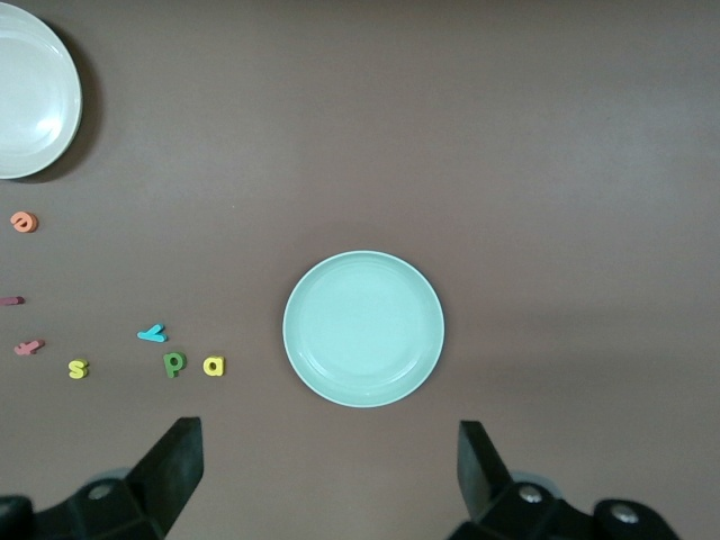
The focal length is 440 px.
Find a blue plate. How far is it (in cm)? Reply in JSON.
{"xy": [363, 325], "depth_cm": 55.7}
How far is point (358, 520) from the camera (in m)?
0.60
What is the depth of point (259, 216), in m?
0.55
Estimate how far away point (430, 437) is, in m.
0.58
